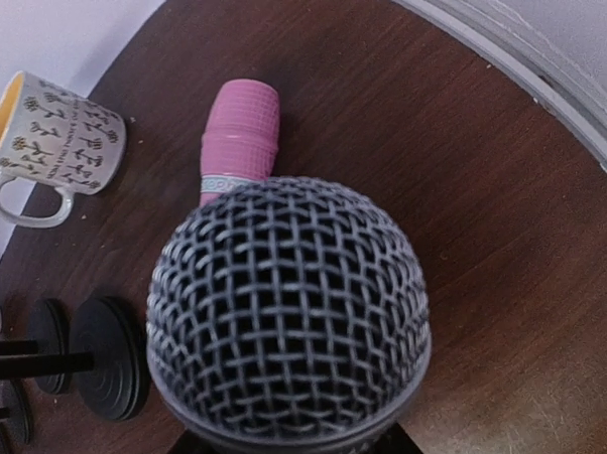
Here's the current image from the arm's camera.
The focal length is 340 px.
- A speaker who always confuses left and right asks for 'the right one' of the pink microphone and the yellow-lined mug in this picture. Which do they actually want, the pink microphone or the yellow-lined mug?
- The yellow-lined mug
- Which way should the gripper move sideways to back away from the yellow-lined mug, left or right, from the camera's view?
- Right
